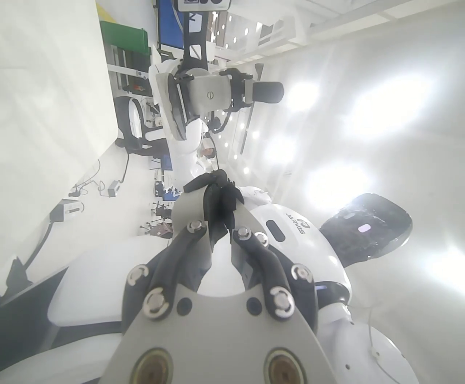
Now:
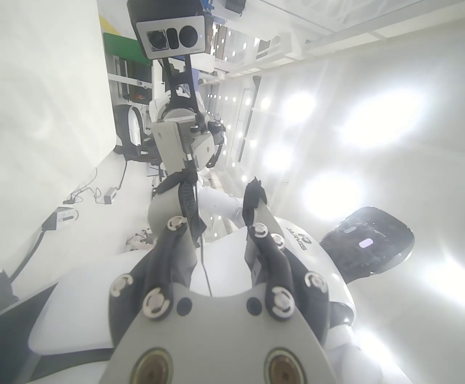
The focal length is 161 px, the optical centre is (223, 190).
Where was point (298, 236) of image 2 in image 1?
[297, 221]
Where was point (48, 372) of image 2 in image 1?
[67, 341]
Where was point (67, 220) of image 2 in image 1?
[73, 212]
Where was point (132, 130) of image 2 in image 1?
[133, 122]
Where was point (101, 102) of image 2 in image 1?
[102, 92]
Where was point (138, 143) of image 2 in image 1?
[139, 136]
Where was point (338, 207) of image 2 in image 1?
[340, 198]
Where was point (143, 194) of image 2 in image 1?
[146, 187]
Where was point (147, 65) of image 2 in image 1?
[146, 55]
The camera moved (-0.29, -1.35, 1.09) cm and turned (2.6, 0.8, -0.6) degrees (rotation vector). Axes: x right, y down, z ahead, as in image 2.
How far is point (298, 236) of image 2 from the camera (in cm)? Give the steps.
Same point in image 1: (297, 221)
Lens distortion: small
Without the rotation = (297, 221) rotated by (-2.6, -0.8, 0.6) degrees = (295, 229)
Parallax in y = 229 - 236 = -7 px, too small to triangulate
Estimated depth ≈ 39.9 cm
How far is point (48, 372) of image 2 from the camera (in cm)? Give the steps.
Same point in image 1: (67, 341)
Lens distortion: small
Without the rotation = (67, 341) rotated by (-2.6, -0.8, 0.6) degrees = (54, 356)
Parallax in y = 356 - 372 = -16 px
Pixels from centre = 356 - 190 = 166 px
Depth = (focal length · move down - pixels from centre · move ahead) / parallax = (161 · (-1.35) - 166 · 1.09) / (-16) = (-217.35 - 180.94) / (-16) = -398.29 / (-16) = 24.9 cm
